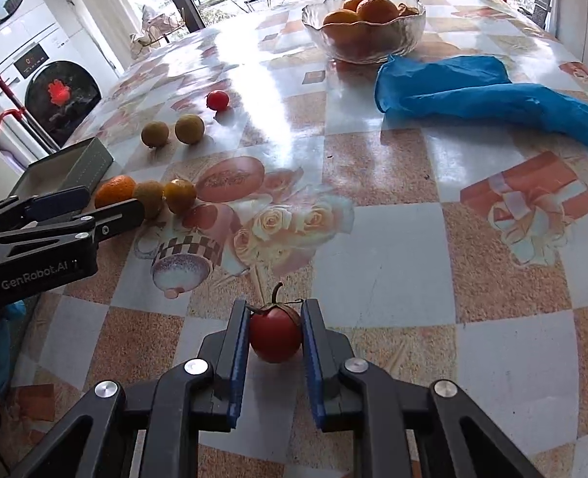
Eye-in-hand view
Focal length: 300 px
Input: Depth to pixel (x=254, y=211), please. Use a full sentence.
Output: The z-distance from the camera to pixel (x=254, y=211) is 175 millimetres.
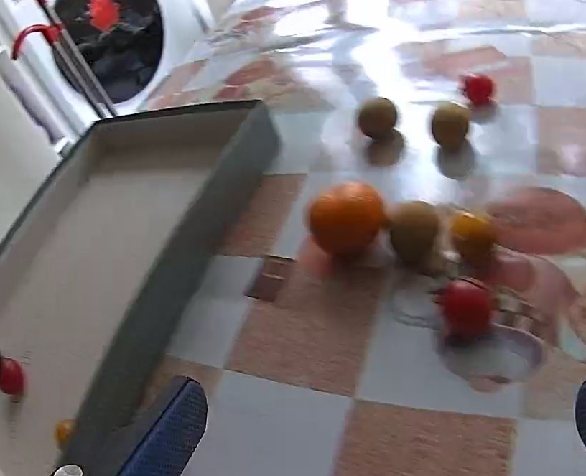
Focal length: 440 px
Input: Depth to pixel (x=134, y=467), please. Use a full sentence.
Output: The z-distance from the camera to pixel (x=134, y=467) is 77 millimetres.
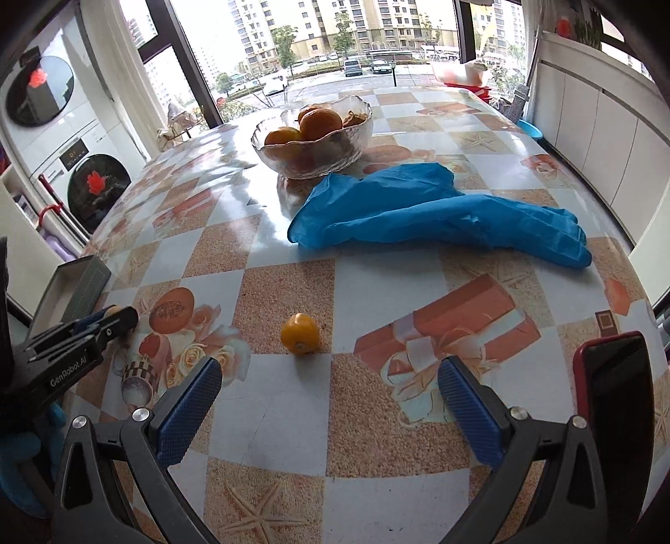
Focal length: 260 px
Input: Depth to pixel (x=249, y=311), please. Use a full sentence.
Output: The z-distance from the camera to pixel (x=249, y=311) is 160 millimetres.
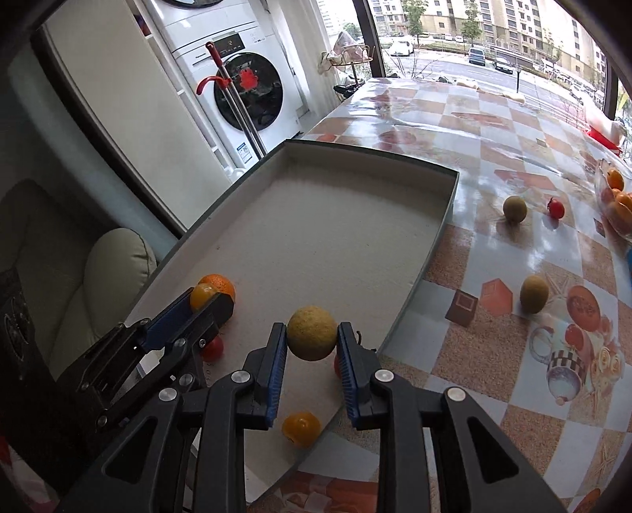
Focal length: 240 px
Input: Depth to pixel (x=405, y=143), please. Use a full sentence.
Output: The z-distance from the camera to pixel (x=405, y=143) is 281 millimetres.
